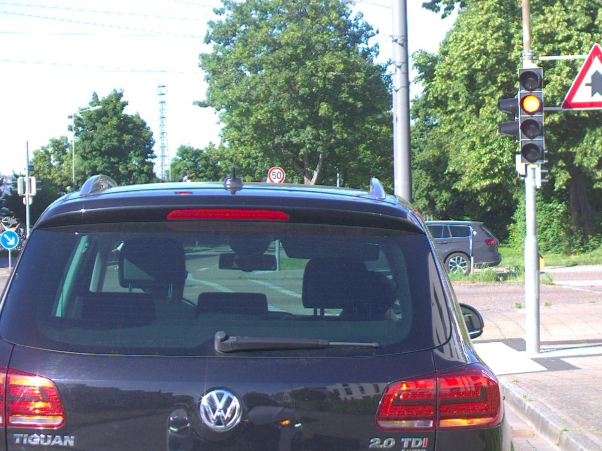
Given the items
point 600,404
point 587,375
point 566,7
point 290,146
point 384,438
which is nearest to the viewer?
point 384,438

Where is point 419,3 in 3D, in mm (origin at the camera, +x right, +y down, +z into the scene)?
(3583, -6650, 51578)

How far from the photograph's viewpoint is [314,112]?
221ft

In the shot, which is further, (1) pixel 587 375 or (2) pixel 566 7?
(2) pixel 566 7

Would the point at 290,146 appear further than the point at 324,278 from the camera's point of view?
Yes

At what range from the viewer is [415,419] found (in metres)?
4.80

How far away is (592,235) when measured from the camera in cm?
5165

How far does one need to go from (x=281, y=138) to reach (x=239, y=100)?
243cm

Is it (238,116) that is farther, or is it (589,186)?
(238,116)

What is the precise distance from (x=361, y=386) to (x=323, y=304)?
251 mm

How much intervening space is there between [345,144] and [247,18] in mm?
6461

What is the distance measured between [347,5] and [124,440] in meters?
62.3

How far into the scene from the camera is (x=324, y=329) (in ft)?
15.6

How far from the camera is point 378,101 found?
68462 millimetres

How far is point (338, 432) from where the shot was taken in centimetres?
467

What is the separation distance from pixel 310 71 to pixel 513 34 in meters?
18.2

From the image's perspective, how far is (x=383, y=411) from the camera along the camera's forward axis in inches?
184

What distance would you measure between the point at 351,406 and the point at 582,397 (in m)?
9.89

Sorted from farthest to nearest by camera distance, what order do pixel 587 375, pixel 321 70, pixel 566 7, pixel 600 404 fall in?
pixel 321 70, pixel 566 7, pixel 587 375, pixel 600 404

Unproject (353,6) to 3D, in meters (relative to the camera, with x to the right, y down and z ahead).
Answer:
(2.04, -8.49, 66.64)

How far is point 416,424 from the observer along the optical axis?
4.65 meters

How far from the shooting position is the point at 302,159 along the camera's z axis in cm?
6872

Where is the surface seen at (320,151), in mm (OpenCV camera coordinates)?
(815, -3008, 69775)
